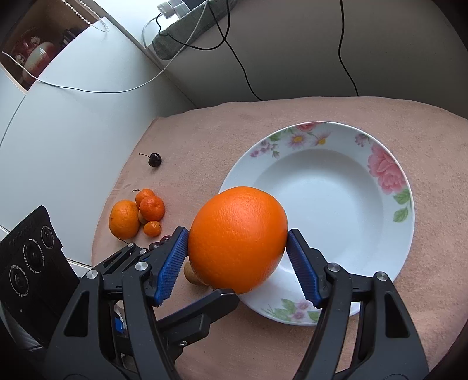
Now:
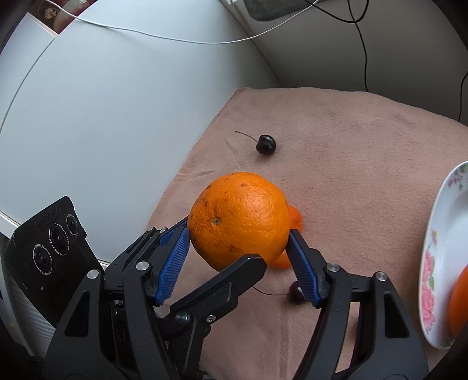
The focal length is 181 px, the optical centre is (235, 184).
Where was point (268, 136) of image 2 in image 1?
[155, 154]
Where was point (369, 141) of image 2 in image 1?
[212, 142]
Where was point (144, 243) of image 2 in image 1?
moved
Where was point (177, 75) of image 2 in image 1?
[106, 118]
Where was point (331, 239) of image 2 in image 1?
[178, 214]
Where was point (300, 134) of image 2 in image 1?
[175, 148]
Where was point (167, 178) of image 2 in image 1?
[107, 193]
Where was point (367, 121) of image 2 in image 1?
[215, 127]
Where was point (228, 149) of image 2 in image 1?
[140, 167]
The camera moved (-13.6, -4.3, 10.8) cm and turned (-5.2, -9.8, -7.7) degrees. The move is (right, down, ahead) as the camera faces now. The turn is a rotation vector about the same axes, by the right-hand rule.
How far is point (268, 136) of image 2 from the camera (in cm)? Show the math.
In image 1: (155, 154)
Lens distortion: too large to triangulate
Depth by eye ≈ 23.7 cm
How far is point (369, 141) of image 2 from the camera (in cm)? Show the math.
In image 1: (212, 142)
Lens distortion: too large to triangulate
Depth by eye ≈ 16.5 cm
